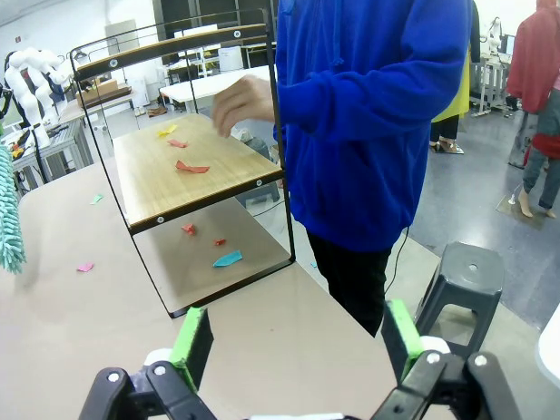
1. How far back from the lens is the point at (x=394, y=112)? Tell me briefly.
About 42.2 cm.
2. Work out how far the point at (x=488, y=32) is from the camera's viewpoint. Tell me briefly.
Estimated at 323.2 cm.
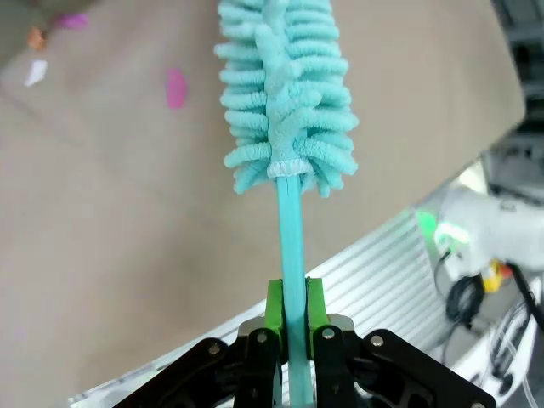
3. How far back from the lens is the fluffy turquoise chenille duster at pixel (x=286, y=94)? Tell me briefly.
About 11.7 cm.
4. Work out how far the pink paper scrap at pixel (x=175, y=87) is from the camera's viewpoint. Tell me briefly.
Estimated at 30.0 cm.
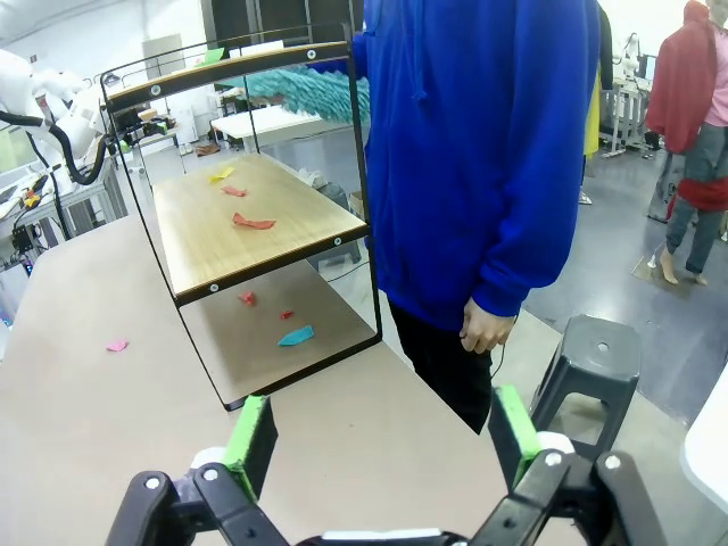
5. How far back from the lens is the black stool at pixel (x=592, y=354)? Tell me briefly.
About 102.4 cm.
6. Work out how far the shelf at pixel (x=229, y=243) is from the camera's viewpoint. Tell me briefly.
Estimated at 41.4 cm.
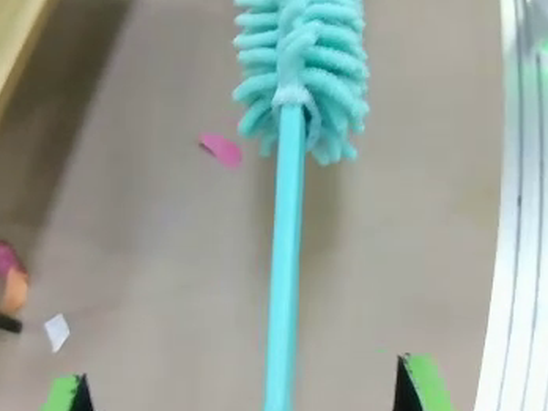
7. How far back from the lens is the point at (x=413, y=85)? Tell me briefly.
About 55.5 cm.
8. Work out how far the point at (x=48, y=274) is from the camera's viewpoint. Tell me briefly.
Estimated at 47.9 cm.
